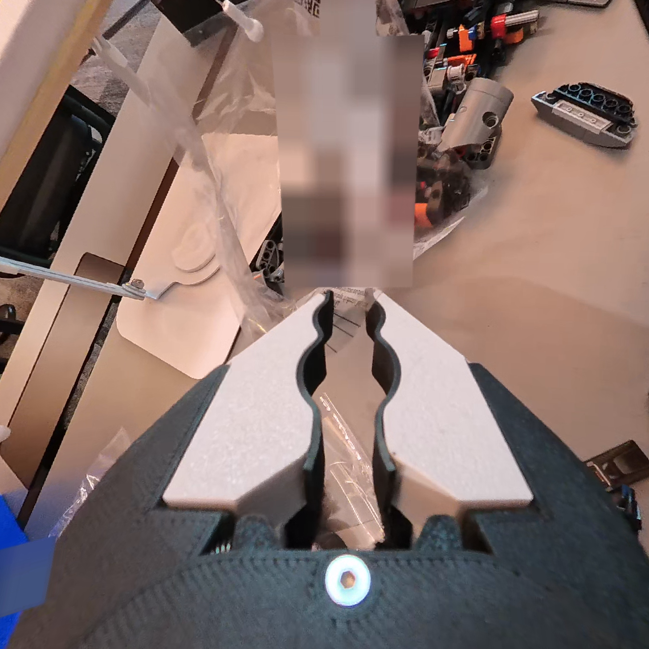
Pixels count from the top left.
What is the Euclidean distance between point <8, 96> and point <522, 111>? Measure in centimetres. 28.2 cm
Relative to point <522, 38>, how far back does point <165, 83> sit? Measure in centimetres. 22.6 cm
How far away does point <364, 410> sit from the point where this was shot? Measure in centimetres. 23.2 cm
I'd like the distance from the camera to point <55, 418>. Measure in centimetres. 40.6 cm
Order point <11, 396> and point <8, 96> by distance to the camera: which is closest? Point <8, 96>
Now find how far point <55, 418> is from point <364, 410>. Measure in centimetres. 35.9 cm
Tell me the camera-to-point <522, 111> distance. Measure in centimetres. 22.7 cm
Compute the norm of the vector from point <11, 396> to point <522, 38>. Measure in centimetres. 62.7 cm
